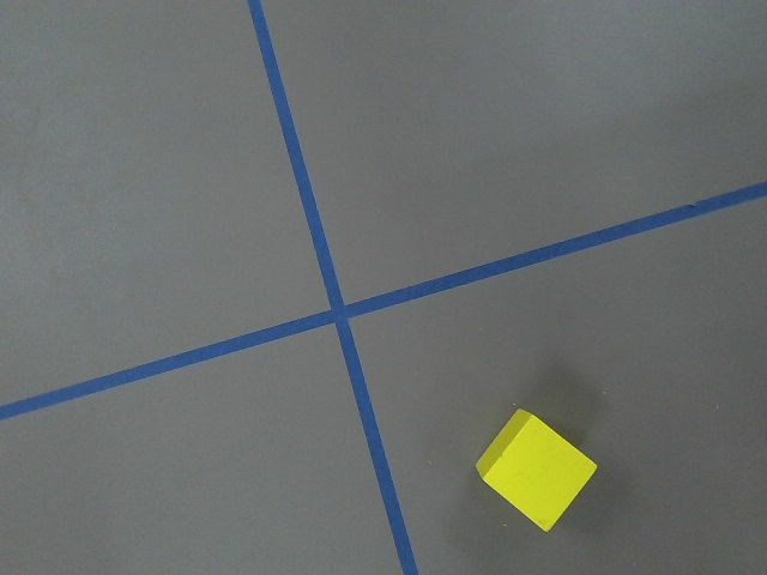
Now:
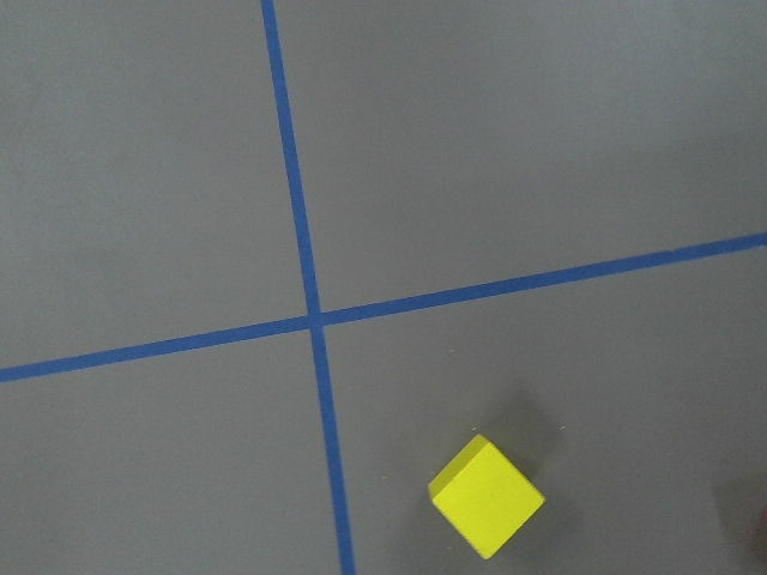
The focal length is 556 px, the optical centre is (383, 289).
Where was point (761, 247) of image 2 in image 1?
out of view
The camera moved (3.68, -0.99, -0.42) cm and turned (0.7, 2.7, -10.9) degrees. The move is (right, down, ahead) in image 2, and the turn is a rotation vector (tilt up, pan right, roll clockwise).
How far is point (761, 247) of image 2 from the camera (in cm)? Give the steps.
Same point in image 1: out of view, so can't triangulate
Depth ≈ 42.3 cm
